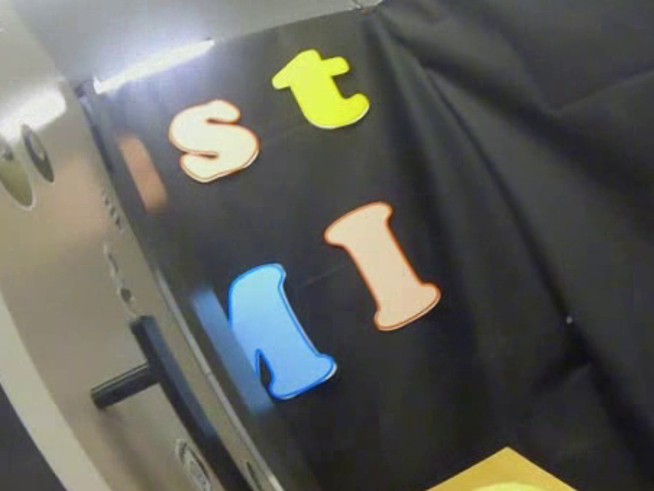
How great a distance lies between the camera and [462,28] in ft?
3.23

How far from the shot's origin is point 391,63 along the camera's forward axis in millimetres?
1192

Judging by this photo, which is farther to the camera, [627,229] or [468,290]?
[468,290]

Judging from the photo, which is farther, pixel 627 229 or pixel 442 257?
pixel 442 257

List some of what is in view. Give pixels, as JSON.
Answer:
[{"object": "door handle", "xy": [200, 416]}]

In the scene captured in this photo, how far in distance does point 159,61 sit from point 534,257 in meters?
1.11

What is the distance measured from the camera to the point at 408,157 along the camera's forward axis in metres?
1.14

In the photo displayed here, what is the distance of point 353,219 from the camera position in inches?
41.85

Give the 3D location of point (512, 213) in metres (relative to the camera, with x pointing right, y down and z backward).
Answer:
(0.434, -0.099, -1.032)

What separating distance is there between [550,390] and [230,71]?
1.23 meters

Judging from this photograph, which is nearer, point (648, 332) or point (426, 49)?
point (648, 332)

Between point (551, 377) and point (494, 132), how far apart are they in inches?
26.81

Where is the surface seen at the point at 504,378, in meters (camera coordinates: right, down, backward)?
(0.433, 0.352, -1.017)

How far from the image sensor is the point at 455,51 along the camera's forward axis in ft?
3.35

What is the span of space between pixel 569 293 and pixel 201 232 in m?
0.82

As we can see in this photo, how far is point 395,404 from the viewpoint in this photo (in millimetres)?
965

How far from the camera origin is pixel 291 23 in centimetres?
121.3

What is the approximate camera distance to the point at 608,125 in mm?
768
